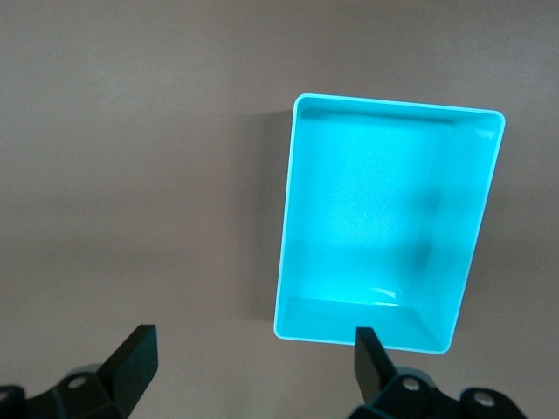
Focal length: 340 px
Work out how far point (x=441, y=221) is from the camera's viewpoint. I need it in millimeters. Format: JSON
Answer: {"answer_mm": 452}
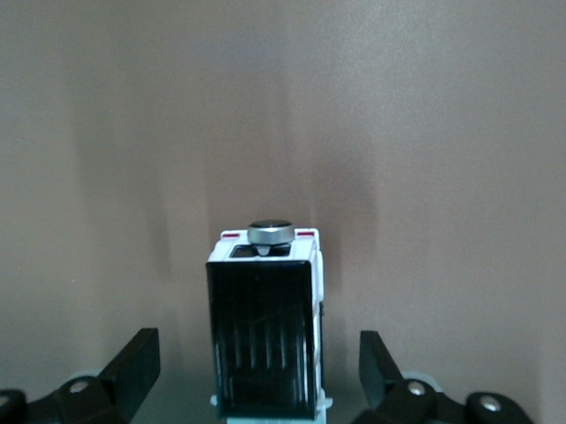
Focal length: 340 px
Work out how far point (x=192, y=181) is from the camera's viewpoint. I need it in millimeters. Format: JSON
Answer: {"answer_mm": 177}
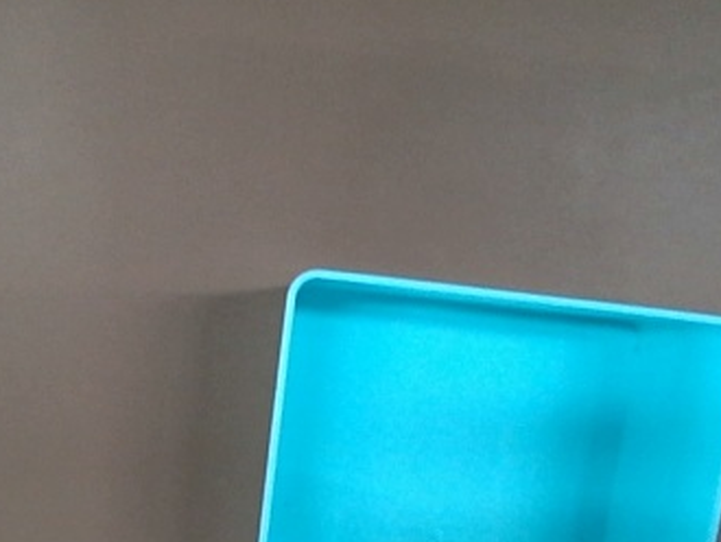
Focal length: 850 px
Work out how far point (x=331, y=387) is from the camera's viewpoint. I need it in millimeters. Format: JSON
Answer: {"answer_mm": 493}
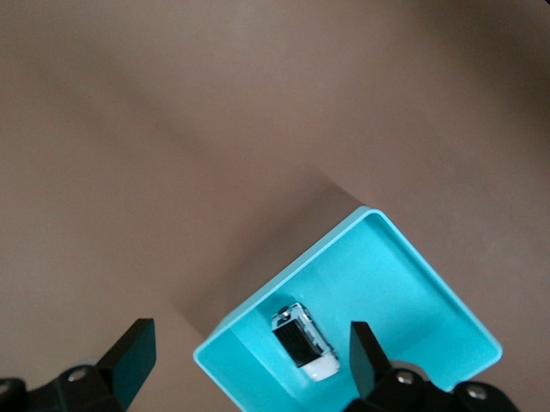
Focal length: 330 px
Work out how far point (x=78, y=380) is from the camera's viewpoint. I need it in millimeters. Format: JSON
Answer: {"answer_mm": 103}
